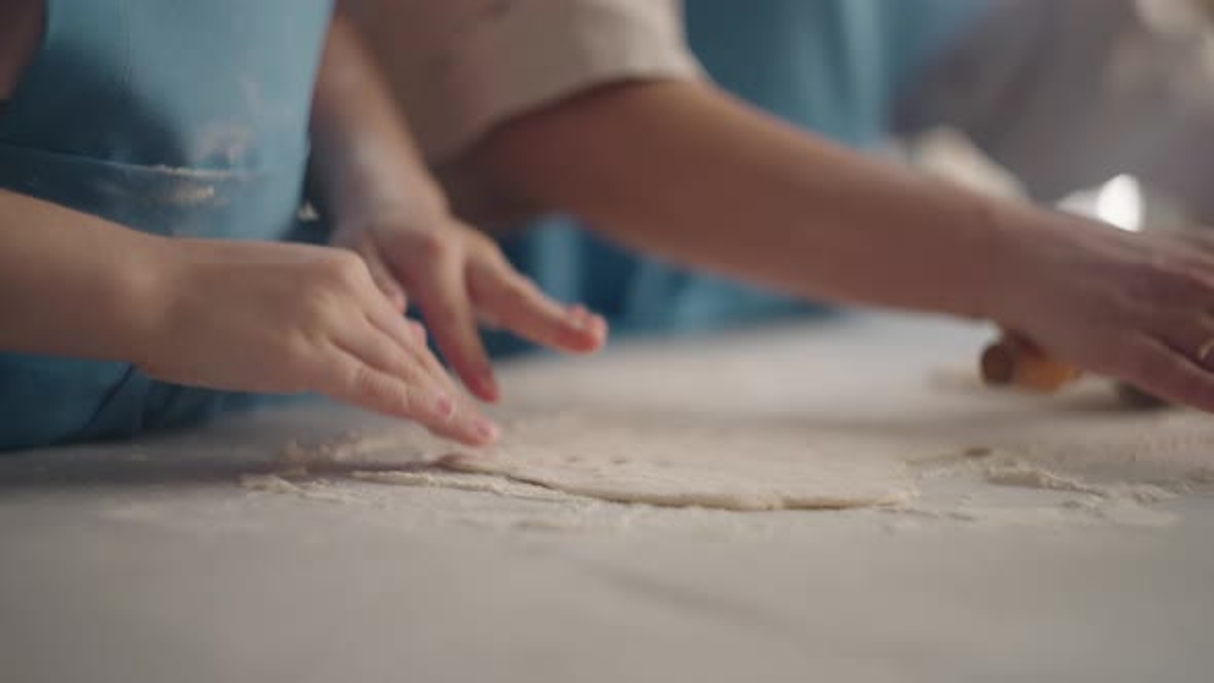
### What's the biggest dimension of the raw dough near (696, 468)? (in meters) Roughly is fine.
0.19 m

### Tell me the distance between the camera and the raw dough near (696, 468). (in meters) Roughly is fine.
0.69 m

